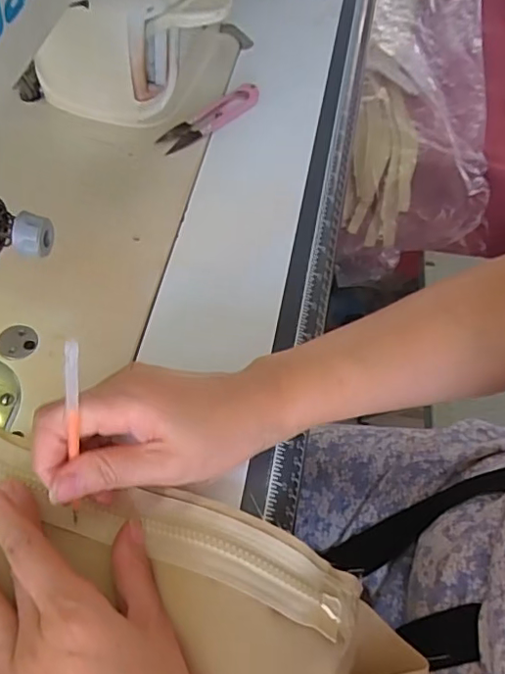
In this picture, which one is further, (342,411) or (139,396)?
(342,411)

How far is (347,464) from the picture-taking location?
479 millimetres

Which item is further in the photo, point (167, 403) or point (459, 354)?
point (459, 354)

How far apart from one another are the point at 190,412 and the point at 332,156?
28.6cm

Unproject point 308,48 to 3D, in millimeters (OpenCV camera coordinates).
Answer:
(50, -262, 533)

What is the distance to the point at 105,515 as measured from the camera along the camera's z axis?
282 millimetres

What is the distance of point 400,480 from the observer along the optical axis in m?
0.458

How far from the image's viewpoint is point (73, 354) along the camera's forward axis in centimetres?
22.2

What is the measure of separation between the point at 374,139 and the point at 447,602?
588 millimetres

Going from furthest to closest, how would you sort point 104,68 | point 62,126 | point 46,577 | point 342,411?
point 62,126 → point 104,68 → point 342,411 → point 46,577

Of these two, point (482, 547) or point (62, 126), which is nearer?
point (482, 547)

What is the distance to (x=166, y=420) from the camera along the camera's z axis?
0.251 m

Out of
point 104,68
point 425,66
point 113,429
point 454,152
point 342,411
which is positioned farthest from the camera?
point 425,66

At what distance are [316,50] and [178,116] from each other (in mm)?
166

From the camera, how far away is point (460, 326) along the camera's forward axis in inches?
12.68

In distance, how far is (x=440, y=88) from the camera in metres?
0.831

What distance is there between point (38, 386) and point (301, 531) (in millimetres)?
269

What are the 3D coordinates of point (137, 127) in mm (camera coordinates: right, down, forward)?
(-93, -165, 451)

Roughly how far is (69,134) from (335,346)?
0.952 feet

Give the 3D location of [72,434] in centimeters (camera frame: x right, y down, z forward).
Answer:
(-8.3, 4.6, 24.7)

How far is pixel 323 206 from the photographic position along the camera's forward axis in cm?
43.0

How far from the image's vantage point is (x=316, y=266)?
39.4cm

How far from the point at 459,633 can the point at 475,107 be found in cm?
68.8
